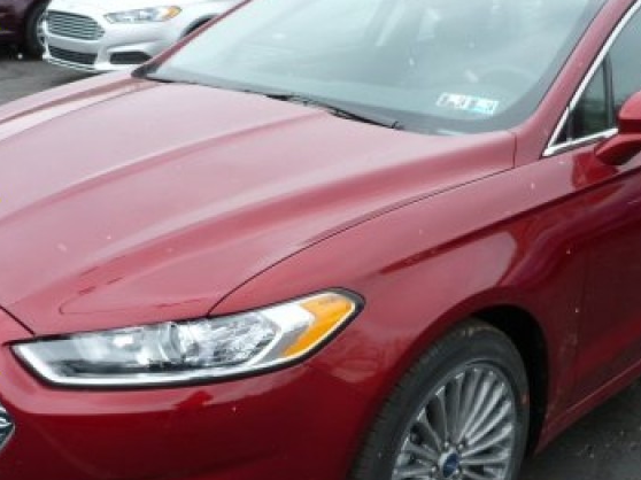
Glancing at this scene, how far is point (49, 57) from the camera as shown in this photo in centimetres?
1016

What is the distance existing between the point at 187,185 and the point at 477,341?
855 mm

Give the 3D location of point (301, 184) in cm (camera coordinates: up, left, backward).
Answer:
(14, 5, -262)

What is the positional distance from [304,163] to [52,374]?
95 centimetres

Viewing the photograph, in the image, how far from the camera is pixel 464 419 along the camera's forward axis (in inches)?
107

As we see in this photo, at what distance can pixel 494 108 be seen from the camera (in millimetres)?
3083

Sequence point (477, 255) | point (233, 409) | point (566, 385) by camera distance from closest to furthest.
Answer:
point (233, 409) < point (477, 255) < point (566, 385)

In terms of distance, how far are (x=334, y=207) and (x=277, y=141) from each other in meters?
0.50

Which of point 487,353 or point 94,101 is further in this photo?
point 94,101

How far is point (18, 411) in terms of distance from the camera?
212 cm

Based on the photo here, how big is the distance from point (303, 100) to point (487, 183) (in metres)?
0.83

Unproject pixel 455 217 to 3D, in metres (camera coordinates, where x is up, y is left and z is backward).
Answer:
(0.06, -0.35, -2.59)

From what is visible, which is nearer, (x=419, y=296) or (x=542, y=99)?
(x=419, y=296)

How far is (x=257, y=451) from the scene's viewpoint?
2.21m

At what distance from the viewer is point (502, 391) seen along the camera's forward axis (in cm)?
280

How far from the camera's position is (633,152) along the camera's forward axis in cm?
307

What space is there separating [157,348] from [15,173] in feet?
2.89

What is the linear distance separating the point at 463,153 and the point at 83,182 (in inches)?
40.8

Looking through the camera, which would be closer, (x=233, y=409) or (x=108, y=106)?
(x=233, y=409)

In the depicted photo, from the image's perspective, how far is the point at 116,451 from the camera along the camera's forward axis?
213cm

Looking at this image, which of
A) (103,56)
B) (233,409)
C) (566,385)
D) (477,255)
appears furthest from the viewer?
(103,56)

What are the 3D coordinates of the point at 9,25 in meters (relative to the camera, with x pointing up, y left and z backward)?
(2.41, 3.49, -11.46)

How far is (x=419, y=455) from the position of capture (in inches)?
103
